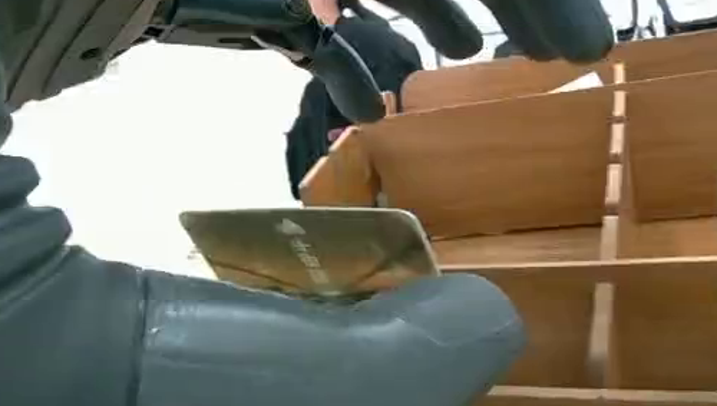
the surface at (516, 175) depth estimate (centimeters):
26
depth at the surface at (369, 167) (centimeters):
29
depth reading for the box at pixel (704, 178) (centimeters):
23
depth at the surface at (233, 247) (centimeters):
14
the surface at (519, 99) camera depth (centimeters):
25
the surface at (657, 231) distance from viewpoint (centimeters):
24
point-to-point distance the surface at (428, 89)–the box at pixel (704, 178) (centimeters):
14
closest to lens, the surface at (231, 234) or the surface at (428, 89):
surface at (231, 234)
